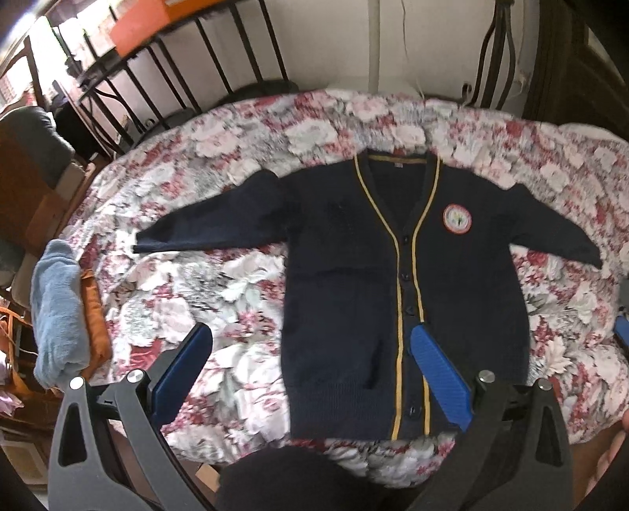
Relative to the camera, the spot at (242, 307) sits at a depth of 30.4 cm.
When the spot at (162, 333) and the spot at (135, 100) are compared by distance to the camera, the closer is the spot at (162, 333).
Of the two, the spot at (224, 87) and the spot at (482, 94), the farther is the spot at (224, 87).
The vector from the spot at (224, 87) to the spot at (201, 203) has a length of 82.7 cm.
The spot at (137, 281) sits 33.2 cm from the camera.
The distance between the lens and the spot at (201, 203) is 38.6 cm.
